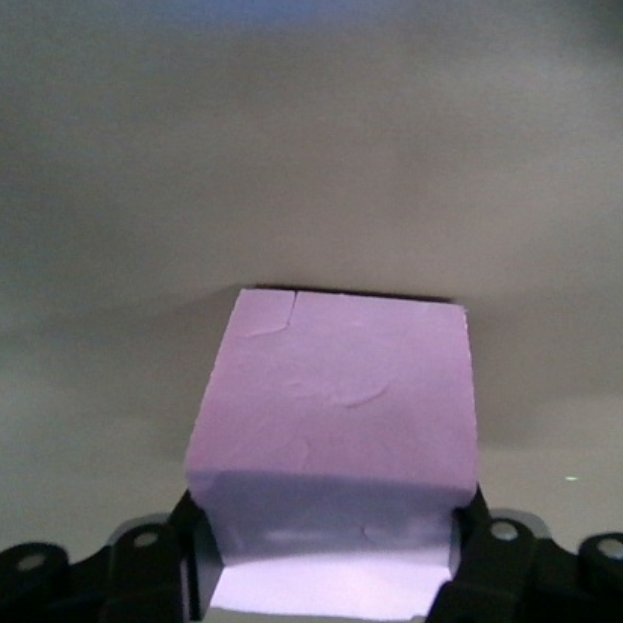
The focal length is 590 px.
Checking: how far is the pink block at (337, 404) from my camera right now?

12.9 cm

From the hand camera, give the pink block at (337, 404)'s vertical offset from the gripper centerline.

3.2 cm up

